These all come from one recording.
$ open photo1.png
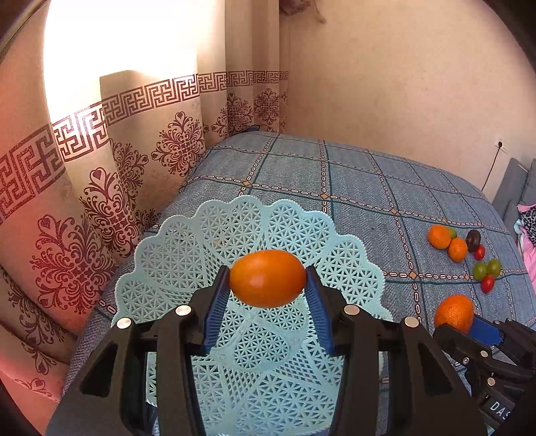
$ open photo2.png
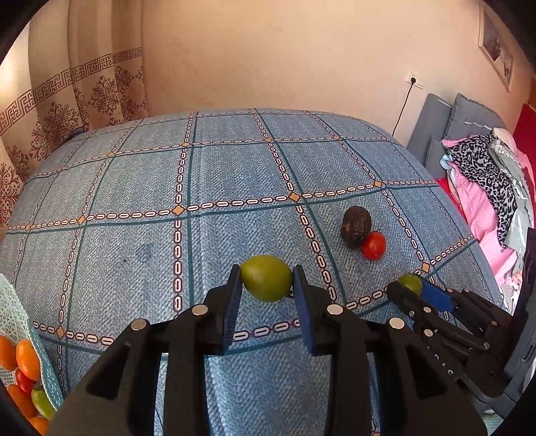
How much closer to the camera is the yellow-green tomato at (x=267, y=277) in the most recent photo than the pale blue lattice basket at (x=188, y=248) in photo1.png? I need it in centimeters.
9.3
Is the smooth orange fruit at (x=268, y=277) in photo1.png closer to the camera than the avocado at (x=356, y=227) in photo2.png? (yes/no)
Yes
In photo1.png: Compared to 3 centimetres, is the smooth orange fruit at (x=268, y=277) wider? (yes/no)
Yes
